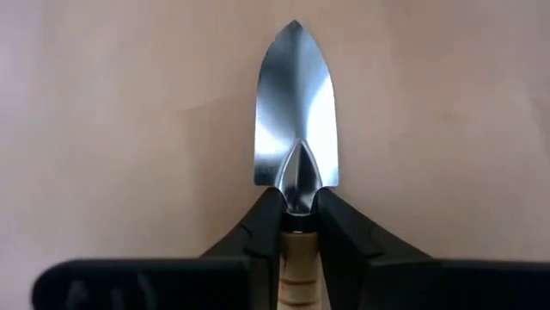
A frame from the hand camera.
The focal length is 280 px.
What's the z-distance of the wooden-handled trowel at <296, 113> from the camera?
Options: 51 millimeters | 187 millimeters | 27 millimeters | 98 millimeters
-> 98 millimeters
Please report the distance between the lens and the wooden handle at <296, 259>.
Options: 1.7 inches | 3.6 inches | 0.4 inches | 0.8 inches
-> 3.6 inches
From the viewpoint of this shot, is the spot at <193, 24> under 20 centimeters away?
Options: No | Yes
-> Yes
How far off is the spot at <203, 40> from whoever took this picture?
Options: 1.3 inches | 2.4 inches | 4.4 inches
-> 4.4 inches
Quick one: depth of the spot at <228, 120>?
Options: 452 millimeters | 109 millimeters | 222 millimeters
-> 109 millimeters
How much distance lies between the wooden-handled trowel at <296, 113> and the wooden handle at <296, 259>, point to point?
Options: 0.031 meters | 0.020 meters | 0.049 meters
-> 0.049 meters
